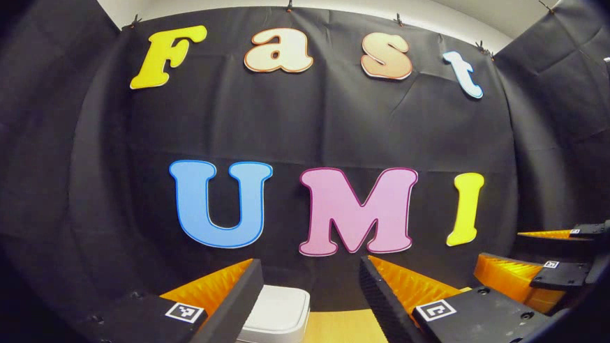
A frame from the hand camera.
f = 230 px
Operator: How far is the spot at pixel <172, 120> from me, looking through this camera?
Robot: 24.7 inches
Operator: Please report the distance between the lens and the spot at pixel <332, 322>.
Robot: 24.5 inches
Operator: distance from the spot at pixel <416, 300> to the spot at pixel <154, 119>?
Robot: 33.0 inches
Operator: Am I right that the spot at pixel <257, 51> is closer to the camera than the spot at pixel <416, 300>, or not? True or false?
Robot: false
